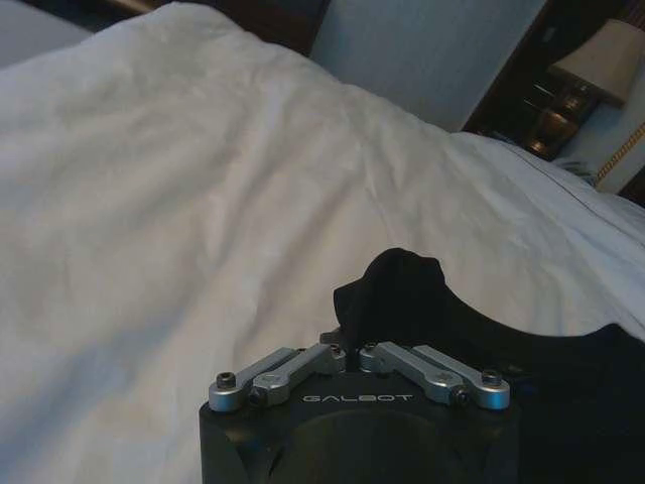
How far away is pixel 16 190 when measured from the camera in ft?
0.95

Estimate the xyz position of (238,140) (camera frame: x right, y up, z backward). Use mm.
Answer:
(-118, 147, -549)

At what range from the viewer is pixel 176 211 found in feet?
1.22

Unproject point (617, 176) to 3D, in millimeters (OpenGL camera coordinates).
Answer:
(1503, 360, -2019)

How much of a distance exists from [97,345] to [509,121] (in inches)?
142.67

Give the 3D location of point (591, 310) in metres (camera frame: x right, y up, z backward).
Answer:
(0.433, -0.102, -0.639)

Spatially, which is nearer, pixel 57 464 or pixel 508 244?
pixel 57 464

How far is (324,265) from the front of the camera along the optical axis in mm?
406

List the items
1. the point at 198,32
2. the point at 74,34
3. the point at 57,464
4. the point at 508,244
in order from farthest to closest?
the point at 74,34 → the point at 198,32 → the point at 508,244 → the point at 57,464

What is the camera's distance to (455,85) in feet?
10.88

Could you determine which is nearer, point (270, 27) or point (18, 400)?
point (18, 400)

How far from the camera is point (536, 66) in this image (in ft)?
10.09

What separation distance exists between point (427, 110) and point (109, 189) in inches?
135.90

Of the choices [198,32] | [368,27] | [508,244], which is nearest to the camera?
[508,244]

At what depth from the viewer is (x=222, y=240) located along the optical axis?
374 millimetres

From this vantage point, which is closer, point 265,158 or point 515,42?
point 265,158

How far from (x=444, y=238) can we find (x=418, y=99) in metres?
3.08

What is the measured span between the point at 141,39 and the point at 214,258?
0.54 m

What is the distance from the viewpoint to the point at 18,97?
0.37 meters

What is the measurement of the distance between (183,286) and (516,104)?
354.5cm

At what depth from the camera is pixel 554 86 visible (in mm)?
3071

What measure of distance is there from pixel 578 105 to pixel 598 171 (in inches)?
15.04

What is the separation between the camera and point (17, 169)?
30.3 cm
